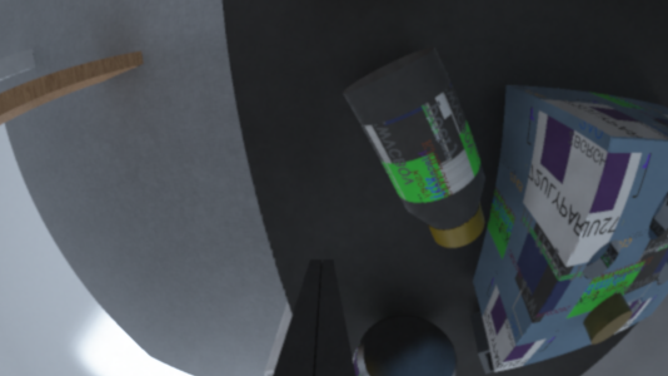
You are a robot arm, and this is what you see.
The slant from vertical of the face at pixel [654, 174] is 90°.
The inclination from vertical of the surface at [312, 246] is 90°.
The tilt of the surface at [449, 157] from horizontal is 19°.
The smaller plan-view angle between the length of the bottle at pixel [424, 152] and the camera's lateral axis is 59°.
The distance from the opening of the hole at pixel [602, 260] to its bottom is 0.7 centimeters.
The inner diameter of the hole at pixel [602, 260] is 2.1 centimeters.
